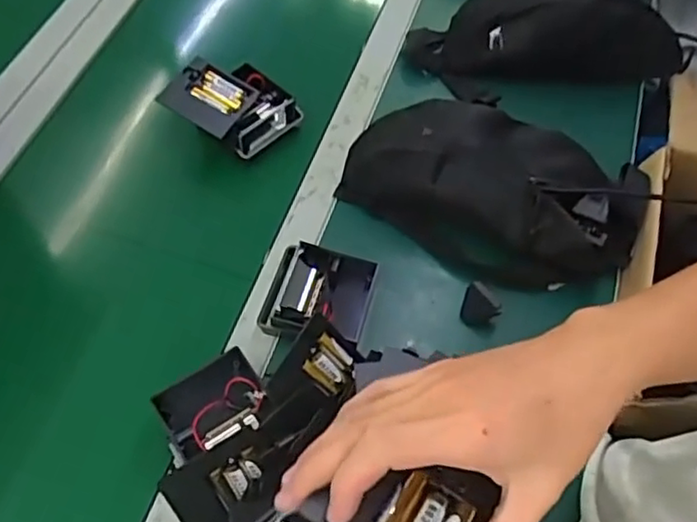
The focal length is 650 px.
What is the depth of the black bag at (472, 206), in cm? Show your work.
Endpoints: (352, 143), (633, 246)
Physical size ≈ 30.4 cm
Apparent size = √((633 − 352)² + (246 − 143)²) = 299 px
Depth = focal length × physical size ÷ apparent size = 650 × 30.4 ÷ 299 = 66.1 cm
